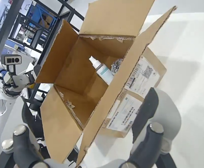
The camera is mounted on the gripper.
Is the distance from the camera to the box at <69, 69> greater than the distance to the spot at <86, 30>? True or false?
True
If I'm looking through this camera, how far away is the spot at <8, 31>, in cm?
81.7 centimetres
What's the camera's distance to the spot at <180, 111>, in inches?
11.6 inches
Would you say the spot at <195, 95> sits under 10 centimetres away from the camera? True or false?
False
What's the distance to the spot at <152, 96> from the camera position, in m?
0.092 metres
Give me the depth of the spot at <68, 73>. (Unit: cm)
50.8 centimetres
